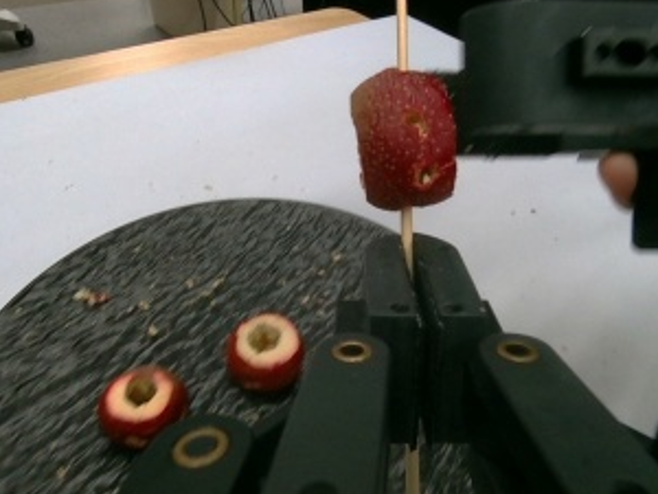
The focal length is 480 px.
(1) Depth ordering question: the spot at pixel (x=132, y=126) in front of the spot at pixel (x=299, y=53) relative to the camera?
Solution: Yes
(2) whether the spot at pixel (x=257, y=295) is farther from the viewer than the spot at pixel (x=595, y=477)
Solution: Yes
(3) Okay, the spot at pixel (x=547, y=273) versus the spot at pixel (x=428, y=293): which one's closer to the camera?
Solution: spot at pixel (x=428, y=293)
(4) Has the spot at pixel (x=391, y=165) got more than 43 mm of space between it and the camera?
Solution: Yes
